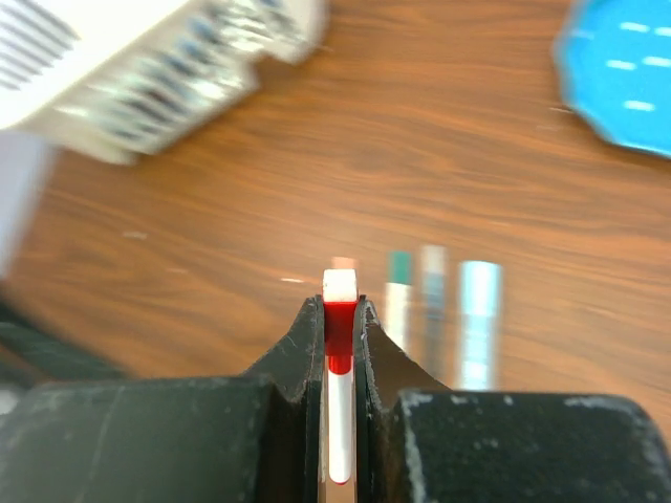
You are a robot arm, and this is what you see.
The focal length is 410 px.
When the point at 424,41 and the point at 100,275 are compared by distance to the camera, the closer is the point at 424,41.
Measured point to point, the point at 424,41 and the point at 409,55 are 20 millimeters apart.
The point at 201,182 is at a depth of 490 millimeters.
In the depth comparison of the point at 627,395 and the point at 409,55, the closer one is the point at 627,395.
Relative to the camera, the point at 221,68 sits at a depth of 441 millimeters.
The distance between the lens and the point at 306,165 is 446 millimeters.
Taking depth into account, the point at 100,275 and the point at 221,68 are 296 millimeters apart.
The point at 201,182 and the point at 306,165 are 137 millimeters apart.
